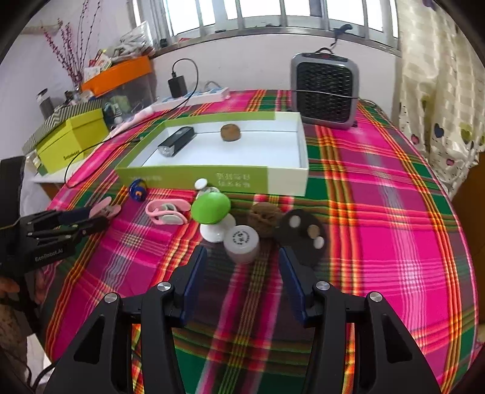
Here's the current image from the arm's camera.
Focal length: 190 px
Q1. is the small white-lidded jar narrow enough for a gripper opening of 0.5 inches? (Y/N)
A1. N

Q2. If a person carried the walnut to the grey heater, would they be moving it farther from the camera or closer to the camera?
A2. farther

Q3. Moving the pink clip toward the black disc: is that a move to the left or to the right in this view?
A3. right

Q4. in the photo, does the grey heater have to go down or up to get to the pink clip?
A4. down

Q5. Is the small white-lidded jar positioned nearer to the camera than the grey heater, or farther away from it? Answer with closer or farther.
A5. closer

Q6. Which direction must the grey heater be moved, horizontally, to be centred in the photograph?
A6. left

Q7. What camera-frame translation would place the pink clip at pixel 167,212 exactly where the small white-lidded jar at pixel 242,242 is (left/right, up/down, forward/back)?
A7. right: 2.8 inches, down: 0.8 inches and back: 1.2 inches

Q8. To bring the pink clip to the walnut, is the motion to the right or to the left in the image?
A8. right

